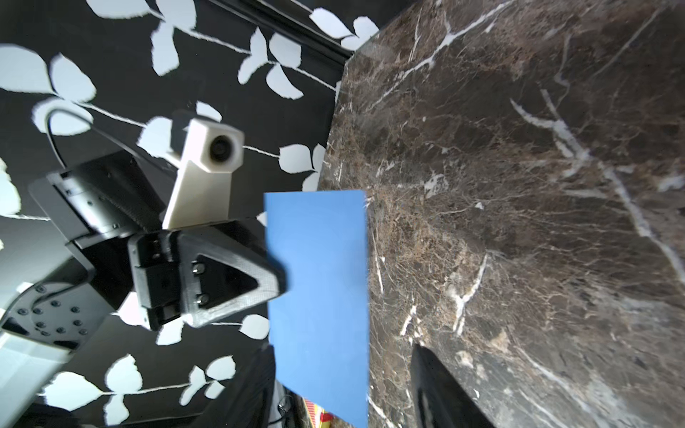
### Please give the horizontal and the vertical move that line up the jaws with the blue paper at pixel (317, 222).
1.3cm to the left, 2.9cm up

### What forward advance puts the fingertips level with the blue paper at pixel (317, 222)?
5.4cm

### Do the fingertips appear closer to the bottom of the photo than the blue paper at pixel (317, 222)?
yes

